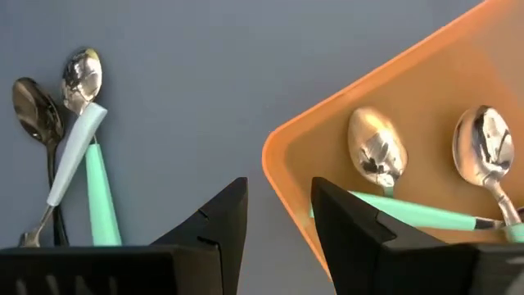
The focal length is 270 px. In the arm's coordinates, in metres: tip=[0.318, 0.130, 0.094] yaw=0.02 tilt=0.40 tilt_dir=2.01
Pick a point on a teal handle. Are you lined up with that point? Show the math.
Teal handle: at (104, 230)
Going straight down, the gripper lands at: (296, 172)
Offset right in the image ~ -0.149 m
Offset up in the image ~ -0.046 m
Image right, in the arm's axes = (cos(yaw), sin(yaw)) = (cos(0.02), sin(0.02)) = (1.000, 0.020)
Image up, in the arm's axes = (-sin(yaw), cos(yaw)) = (-0.020, 1.000)
Move = offset right * image right + offset up * image up = -0.149 * (1.000, 0.020) + (-0.046) * (-0.020, 1.000) = (-0.148, -0.049) m
New position = tip + move = (0.318, 0.130) + (-0.148, -0.049) = (0.170, 0.081) m
Distance to move = sqrt((-0.148)**2 + (-0.049)**2) = 0.156 m
Lined up (within 0.02 m)? 0.156 >= 0.02, so no
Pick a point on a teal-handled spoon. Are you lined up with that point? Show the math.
Teal-handled spoon: at (83, 70)
Going straight down, the gripper lands at: (296, 172)
Offset right in the image ~ -0.172 m
Offset up in the image ~ 0.081 m
Image right, in the arm's axes = (cos(yaw), sin(yaw)) = (cos(0.02), sin(0.02)) = (1.000, 0.020)
Image up, in the arm's axes = (-sin(yaw), cos(yaw)) = (-0.020, 1.000)
Move = offset right * image right + offset up * image up = -0.172 * (1.000, 0.020) + 0.081 * (-0.020, 1.000) = (-0.174, 0.078) m
New position = tip + move = (0.318, 0.130) + (-0.174, 0.078) = (0.144, 0.208) m
Distance to move = sqrt((-0.174)**2 + 0.078**2) = 0.191 m
Lined up (within 0.02 m)? 0.191 >= 0.02, so no
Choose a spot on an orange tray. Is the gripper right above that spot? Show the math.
Orange tray: at (457, 73)
Going straight down, the gripper lands at: (296, 172)
Offset right in the image ~ 0.116 m
Offset up in the image ~ 0.074 m
Image right, in the arm's axes = (cos(yaw), sin(yaw)) = (cos(0.02), sin(0.02)) = (1.000, 0.020)
Image up, in the arm's axes = (-sin(yaw), cos(yaw)) = (-0.020, 1.000)
Move = offset right * image right + offset up * image up = 0.116 * (1.000, 0.020) + 0.074 * (-0.020, 1.000) = (0.115, 0.076) m
New position = tip + move = (0.318, 0.130) + (0.115, 0.076) = (0.433, 0.206) m
Distance to move = sqrt(0.115**2 + 0.076**2) = 0.138 m
Lined up (within 0.02 m)? 0.138 >= 0.02, so no
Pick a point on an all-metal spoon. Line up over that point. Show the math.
All-metal spoon: at (35, 106)
Going straight down, the gripper lands at: (296, 172)
Offset right in the image ~ -0.206 m
Offset up in the image ~ 0.051 m
Image right, in the arm's axes = (cos(yaw), sin(yaw)) = (cos(0.02), sin(0.02)) = (1.000, 0.020)
Image up, in the arm's axes = (-sin(yaw), cos(yaw)) = (-0.020, 1.000)
Move = offset right * image right + offset up * image up = -0.206 * (1.000, 0.020) + 0.051 * (-0.020, 1.000) = (-0.207, 0.047) m
New position = tip + move = (0.318, 0.130) + (-0.207, 0.047) = (0.111, 0.177) m
Distance to move = sqrt((-0.207)**2 + 0.047**2) = 0.212 m
Lined up before moving (within 0.02 m)? 0.212 >= 0.02, so no
